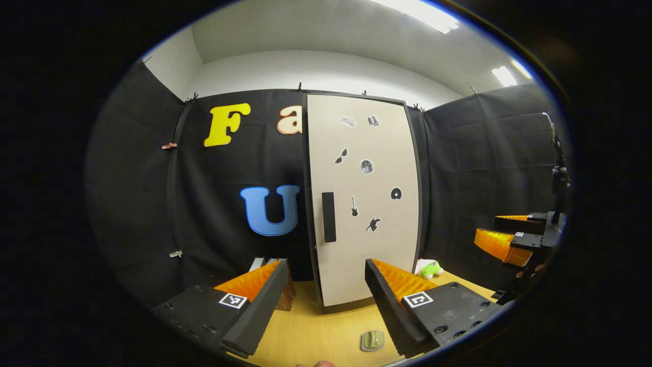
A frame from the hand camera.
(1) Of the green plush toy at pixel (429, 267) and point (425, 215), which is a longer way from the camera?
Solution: Point (425, 215).
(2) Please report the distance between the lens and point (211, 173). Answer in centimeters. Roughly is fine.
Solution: 74cm.
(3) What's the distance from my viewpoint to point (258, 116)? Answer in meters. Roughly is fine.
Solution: 0.83m.
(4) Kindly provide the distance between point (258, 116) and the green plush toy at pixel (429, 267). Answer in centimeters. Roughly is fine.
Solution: 136cm.
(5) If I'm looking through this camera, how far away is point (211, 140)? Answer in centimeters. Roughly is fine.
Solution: 74cm.
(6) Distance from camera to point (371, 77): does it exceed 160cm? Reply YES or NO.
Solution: NO.
